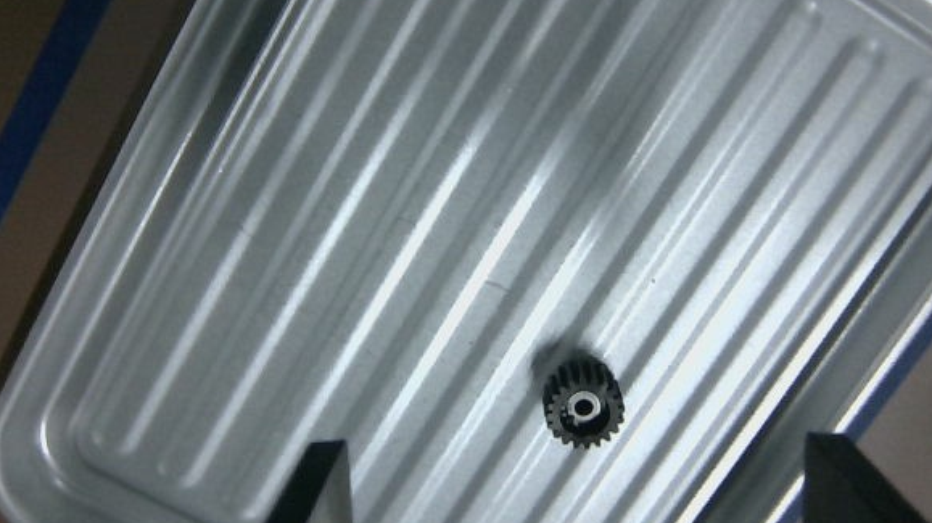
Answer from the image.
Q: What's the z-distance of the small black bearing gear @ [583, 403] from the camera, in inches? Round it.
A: 8 inches
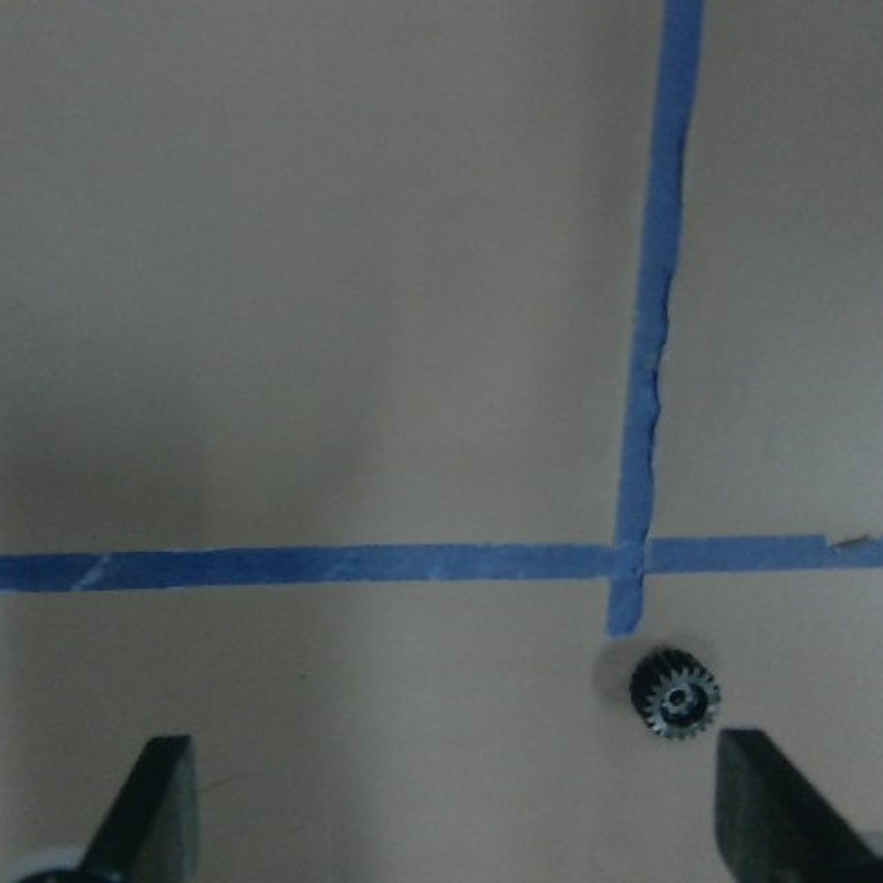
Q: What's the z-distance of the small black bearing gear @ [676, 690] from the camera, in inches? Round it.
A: 9 inches
